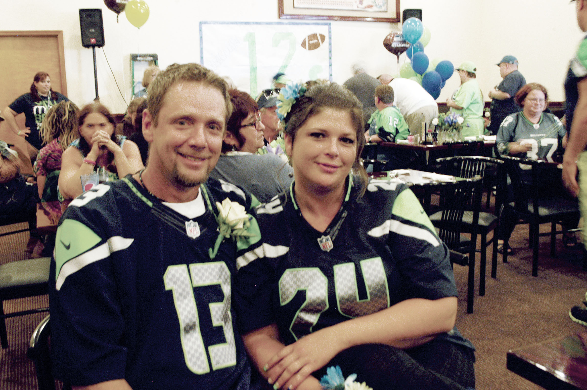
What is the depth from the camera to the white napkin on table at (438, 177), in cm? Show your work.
Edges: (422, 175), (454, 179)
True size across the view ≈ 23.1 cm
Apparent size = √((454 − 422)² + (179 − 175)²) = 32 px
Focal length ≈ 440 px
Depth = focal length × true size ÷ apparent size = 440 × 23.1 ÷ 32 = 317.6 cm
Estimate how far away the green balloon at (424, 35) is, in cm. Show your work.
Edges: (428, 29), (422, 45)
True size across the view ≈ 31.9 cm
Apparent size = √((428 − 422)² + (45 − 29)²) = 17 px
Depth = focal length × true size ÷ apparent size = 440 × 31.9 ÷ 17 = 825.6 cm
